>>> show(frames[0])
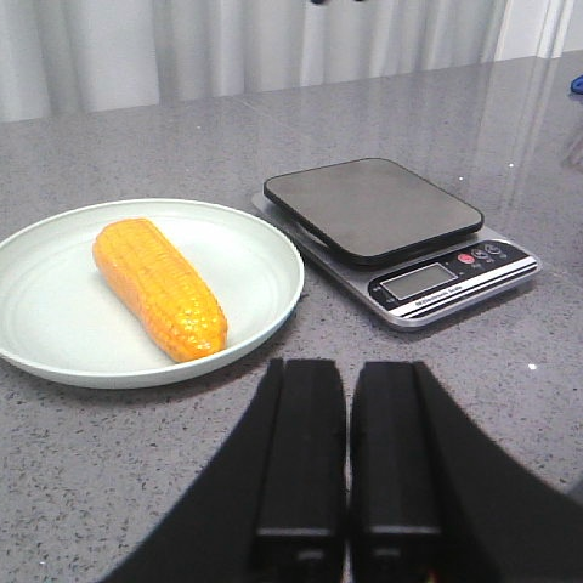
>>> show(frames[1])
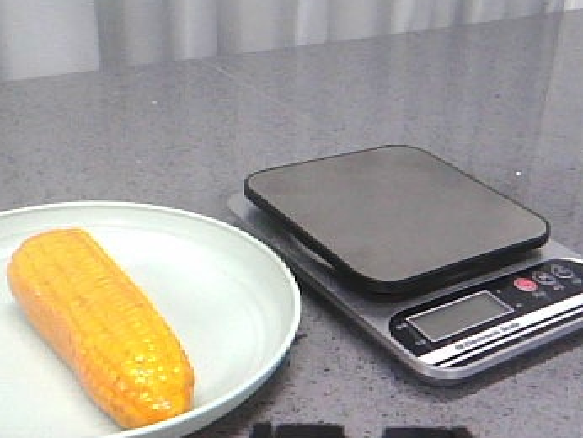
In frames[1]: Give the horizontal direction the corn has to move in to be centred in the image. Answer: Right
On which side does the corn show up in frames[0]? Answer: Left
